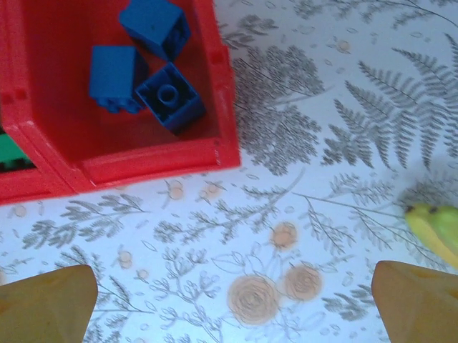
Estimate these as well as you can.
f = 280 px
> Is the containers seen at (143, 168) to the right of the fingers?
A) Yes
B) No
B)
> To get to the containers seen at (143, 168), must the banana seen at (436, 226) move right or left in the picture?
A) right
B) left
B)
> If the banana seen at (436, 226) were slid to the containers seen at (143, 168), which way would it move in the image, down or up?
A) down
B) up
B)
